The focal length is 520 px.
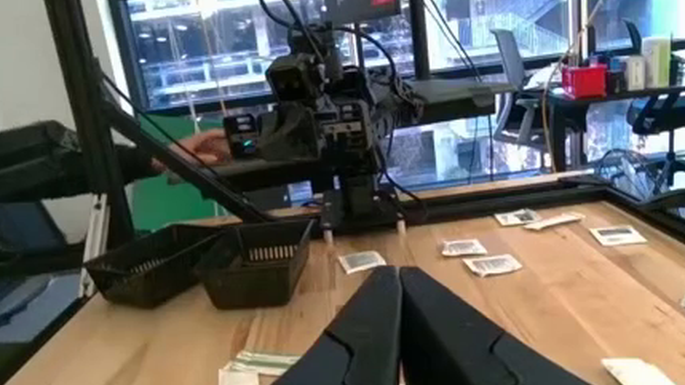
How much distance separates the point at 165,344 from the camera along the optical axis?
20.70 inches

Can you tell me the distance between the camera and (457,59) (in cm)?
345.8

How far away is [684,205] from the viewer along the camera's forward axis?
0.640 m

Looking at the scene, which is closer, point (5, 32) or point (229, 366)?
point (229, 366)

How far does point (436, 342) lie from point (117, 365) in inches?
19.84

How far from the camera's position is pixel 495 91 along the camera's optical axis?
1.150m

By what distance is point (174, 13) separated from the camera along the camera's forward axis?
10.622ft

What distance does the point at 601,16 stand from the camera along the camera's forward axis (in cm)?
336.5

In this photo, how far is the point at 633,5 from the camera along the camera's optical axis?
3331 millimetres

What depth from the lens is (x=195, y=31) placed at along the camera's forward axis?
128.36 inches

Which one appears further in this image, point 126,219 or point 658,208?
point 126,219

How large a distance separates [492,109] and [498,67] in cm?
254.0

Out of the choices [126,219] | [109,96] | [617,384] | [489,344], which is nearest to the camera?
[489,344]

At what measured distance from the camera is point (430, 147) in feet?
10.227

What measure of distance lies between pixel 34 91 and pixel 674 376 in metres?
3.050

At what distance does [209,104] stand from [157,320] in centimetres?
295.4

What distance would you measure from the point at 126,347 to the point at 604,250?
538mm

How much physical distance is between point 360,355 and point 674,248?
63.1 cm

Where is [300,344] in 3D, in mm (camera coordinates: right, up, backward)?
(-39, -144, -490)

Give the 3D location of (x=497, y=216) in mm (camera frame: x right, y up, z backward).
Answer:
(229, -35, -756)

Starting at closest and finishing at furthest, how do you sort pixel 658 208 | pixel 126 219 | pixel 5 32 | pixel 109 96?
pixel 658 208, pixel 109 96, pixel 126 219, pixel 5 32

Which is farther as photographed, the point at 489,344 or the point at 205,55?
the point at 205,55

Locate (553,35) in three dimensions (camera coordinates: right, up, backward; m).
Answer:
(1.411, 1.047, -3.417)
